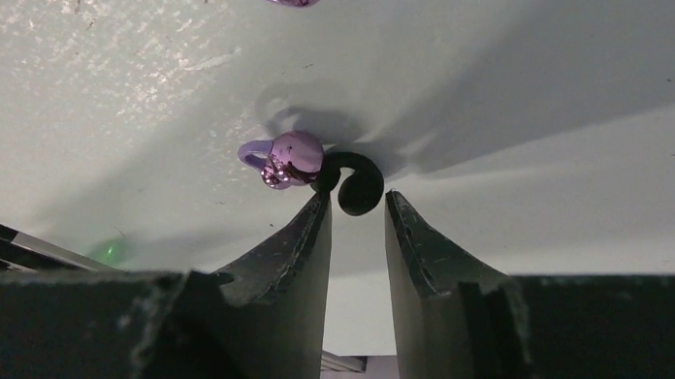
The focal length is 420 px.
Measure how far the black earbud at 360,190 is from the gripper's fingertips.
About 0.004 m straight-line.
